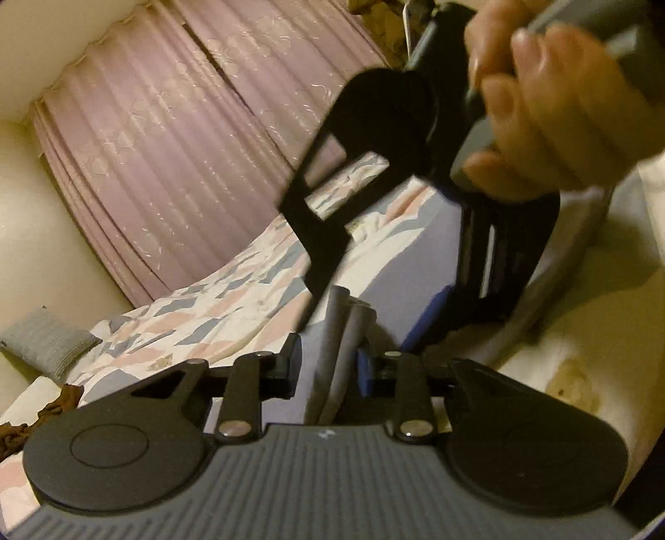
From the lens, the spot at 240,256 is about 1.25 m away.
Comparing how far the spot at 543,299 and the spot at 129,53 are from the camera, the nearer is the spot at 543,299.
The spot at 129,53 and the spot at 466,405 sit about 2.63 m from each other.
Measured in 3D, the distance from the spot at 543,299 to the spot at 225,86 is 2.18 m.
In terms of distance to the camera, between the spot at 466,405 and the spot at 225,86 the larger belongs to the spot at 225,86.
